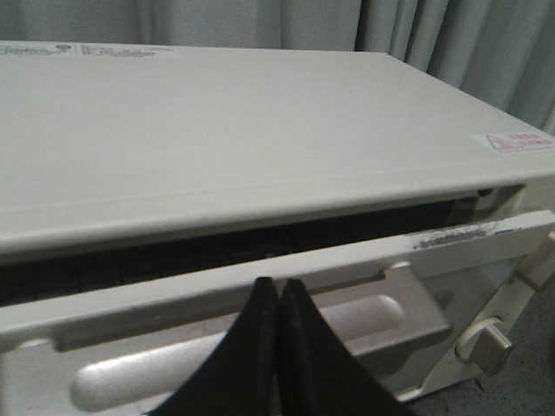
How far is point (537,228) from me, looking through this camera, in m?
0.204
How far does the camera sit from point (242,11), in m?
0.411
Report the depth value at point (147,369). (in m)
0.120
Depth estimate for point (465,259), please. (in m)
0.195
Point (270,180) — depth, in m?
0.172
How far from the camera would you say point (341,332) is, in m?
0.141
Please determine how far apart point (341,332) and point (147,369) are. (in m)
0.060
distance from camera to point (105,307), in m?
0.121
